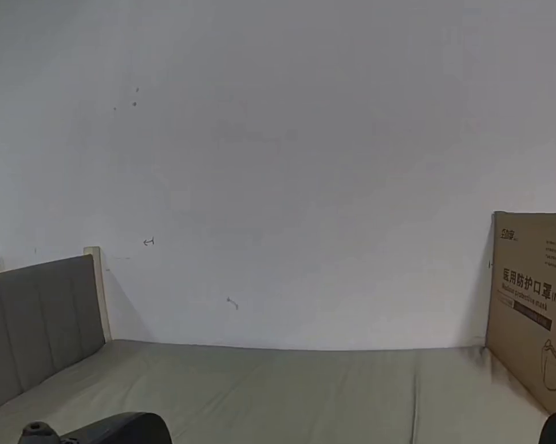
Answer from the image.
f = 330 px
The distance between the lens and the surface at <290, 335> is 1113 millimeters.
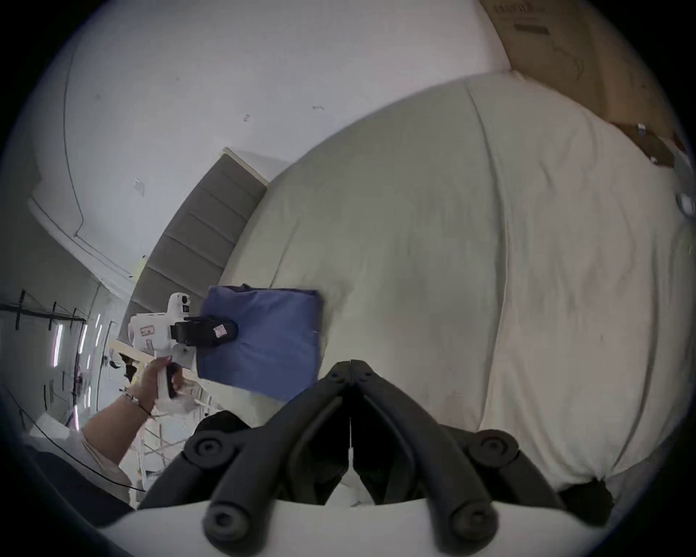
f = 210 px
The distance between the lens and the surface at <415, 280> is 275 millimeters.
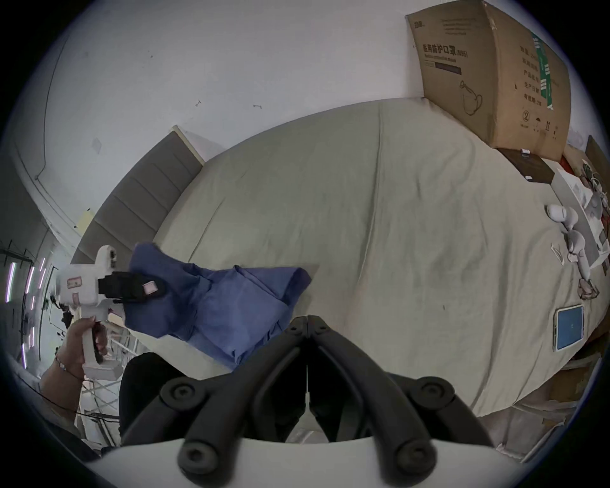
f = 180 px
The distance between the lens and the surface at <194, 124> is 897 millimeters.
